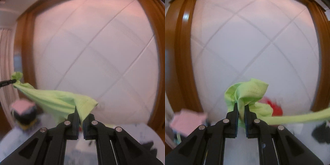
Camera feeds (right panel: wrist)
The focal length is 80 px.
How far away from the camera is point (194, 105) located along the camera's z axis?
645 mm

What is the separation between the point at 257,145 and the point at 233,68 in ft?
2.130

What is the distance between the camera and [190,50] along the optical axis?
0.552 m

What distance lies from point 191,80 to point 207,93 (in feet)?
0.710

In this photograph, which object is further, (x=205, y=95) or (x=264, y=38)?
(x=205, y=95)

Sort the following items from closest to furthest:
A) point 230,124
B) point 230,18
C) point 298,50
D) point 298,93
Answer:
point 230,124 → point 230,18 → point 298,50 → point 298,93

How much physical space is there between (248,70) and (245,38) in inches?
11.09

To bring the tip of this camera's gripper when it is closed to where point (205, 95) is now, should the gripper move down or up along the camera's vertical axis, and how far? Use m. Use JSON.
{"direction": "down", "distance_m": 0.095}

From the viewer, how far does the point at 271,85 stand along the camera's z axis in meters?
0.702

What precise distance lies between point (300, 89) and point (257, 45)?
651mm

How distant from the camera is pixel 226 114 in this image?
2.519ft

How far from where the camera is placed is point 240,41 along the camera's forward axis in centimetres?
58.6

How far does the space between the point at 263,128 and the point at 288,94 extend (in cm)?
79.7

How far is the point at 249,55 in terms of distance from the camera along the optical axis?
24.55 inches

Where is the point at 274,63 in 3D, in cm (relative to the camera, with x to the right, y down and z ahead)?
(23.9, -16.6, 65.2)

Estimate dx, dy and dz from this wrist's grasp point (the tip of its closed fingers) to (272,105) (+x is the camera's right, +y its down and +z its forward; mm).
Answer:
(196, 126, 395)

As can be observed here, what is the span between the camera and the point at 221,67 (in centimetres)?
63.3

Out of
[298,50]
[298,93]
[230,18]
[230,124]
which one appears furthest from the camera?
[298,93]

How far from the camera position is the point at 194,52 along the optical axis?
1.856 feet

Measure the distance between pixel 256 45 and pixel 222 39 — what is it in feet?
0.983

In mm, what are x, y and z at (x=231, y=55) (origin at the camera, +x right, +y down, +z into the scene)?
(-130, -226, 612)

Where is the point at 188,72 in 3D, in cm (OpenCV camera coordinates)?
(-53.3, -9.8, 54.7)

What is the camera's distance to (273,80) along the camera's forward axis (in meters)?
0.689

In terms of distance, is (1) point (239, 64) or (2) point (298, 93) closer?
(1) point (239, 64)

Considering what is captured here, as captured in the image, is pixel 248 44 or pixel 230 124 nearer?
pixel 230 124

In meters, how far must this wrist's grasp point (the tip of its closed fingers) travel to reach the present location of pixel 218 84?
0.601

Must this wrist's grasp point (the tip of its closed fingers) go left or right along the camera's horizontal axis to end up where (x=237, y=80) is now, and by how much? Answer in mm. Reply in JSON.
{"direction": "left", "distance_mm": 79}
